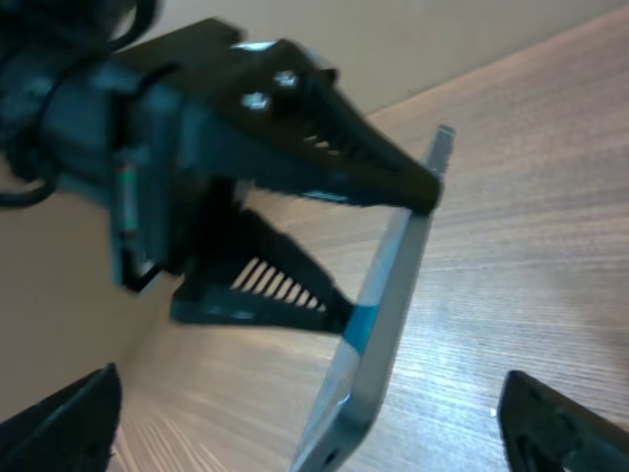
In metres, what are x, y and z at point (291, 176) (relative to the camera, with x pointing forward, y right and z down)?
(0.122, -0.007, -0.017)

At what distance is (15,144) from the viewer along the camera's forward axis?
0.486 ft

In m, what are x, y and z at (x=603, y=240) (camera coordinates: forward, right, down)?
(0.273, 0.186, 0.003)

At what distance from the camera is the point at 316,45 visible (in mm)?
579

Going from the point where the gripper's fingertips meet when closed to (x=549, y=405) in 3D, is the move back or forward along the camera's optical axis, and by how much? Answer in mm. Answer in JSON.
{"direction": "back", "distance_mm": 19}

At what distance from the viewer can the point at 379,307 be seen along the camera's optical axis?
108mm

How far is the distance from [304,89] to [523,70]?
38.2 cm

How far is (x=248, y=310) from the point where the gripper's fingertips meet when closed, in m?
0.08

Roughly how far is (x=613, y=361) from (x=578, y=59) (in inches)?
11.28

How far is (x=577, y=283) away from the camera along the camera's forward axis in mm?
269

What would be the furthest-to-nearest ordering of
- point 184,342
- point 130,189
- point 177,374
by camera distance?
point 184,342, point 177,374, point 130,189

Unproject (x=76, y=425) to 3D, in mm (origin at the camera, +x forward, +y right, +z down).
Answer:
(77, -44, 35)

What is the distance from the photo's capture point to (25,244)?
27.11 inches

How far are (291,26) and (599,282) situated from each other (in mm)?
486

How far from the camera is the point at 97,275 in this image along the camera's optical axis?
2.463 ft

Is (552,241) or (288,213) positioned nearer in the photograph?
(552,241)

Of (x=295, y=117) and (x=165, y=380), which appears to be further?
(x=165, y=380)

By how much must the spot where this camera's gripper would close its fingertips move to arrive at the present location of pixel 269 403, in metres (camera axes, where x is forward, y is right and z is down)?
(0.320, -0.043, 0.129)

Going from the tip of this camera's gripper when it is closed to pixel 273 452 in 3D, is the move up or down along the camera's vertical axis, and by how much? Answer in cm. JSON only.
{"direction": "down", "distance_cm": 15.6}

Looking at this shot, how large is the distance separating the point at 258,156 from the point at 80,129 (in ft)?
0.22

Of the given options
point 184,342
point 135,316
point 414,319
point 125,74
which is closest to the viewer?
point 125,74

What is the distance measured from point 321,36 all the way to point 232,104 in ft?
1.66

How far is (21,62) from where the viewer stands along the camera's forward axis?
0.14m

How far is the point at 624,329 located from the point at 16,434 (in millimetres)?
278

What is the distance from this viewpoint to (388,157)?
136 millimetres

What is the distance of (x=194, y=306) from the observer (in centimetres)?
16.8
